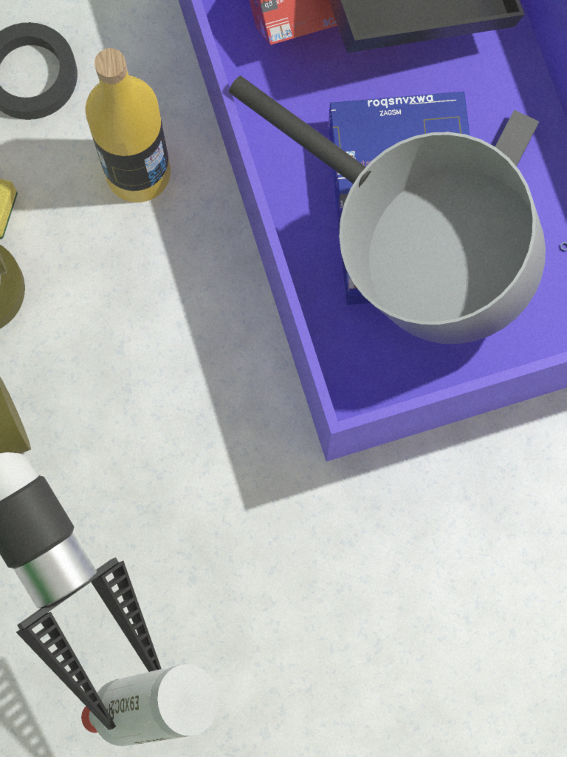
[request] Seen from the camera, which is farther off, the bottle at (156, 706) or the pot at (430, 228)? Answer in JSON.
[reply] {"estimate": "pot"}
[request] For this image, determine the depth of the point at (362, 429). Use cm. Answer in JSON.
[reply] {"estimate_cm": 155}
[request] i need the depth for the point at (21, 274)
Use cm. Answer in JSON.
[reply] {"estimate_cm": 171}
